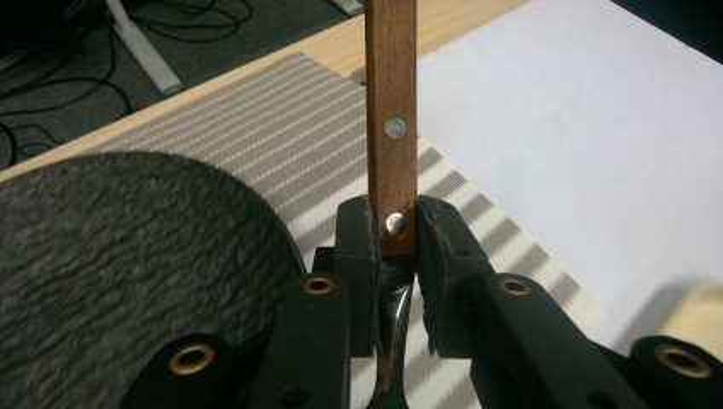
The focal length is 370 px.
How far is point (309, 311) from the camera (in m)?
0.06
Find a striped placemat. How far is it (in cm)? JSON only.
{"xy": [277, 128], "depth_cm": 25.6}
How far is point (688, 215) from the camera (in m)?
0.24
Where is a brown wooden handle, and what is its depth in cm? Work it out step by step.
Location: (382, 82)
Edges: (368, 128), (414, 128)
Span in pixels = 414 - 368 = 46 px
Real span ~ 1.2 cm
Distance = focal length * real span / span in pixels = 370 * 1.2 / 46 = 9.7 cm
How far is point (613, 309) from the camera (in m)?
0.21
